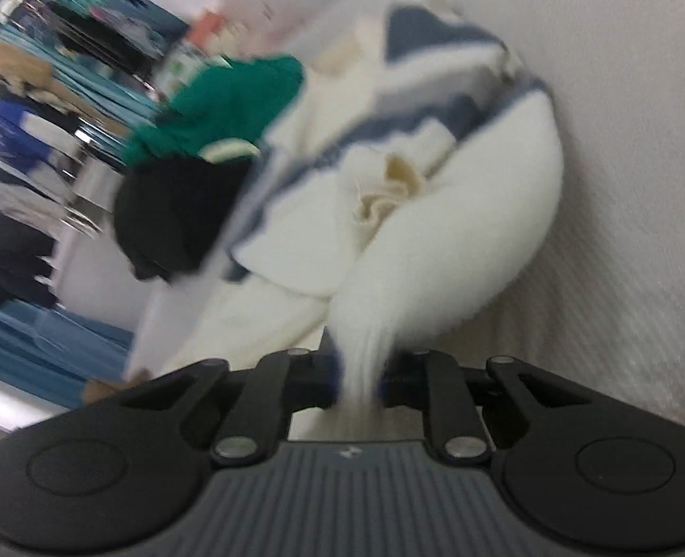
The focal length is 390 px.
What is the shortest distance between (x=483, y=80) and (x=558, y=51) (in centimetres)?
8.5

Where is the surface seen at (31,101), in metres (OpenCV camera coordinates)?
(-1.292, -0.679, 1.073)

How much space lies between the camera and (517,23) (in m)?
0.311

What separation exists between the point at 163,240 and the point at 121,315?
1507 mm

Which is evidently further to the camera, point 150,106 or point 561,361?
point 150,106

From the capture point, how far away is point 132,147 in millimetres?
673

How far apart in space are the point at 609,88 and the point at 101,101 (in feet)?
5.931

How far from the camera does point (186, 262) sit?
0.727 m

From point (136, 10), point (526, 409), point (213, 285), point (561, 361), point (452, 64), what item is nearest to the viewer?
point (526, 409)

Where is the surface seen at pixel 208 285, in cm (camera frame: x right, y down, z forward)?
(-24.1, 1.6, 67.2)

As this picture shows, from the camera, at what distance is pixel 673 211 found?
0.163m

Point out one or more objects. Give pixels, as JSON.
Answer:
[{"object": "sweater", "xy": [478, 210]}]

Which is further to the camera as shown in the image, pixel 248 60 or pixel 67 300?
pixel 67 300

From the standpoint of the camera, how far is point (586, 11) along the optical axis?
24.5cm

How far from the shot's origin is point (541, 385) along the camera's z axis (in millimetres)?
77

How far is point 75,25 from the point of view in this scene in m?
1.203

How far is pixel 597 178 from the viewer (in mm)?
211

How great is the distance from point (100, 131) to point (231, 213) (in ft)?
3.989
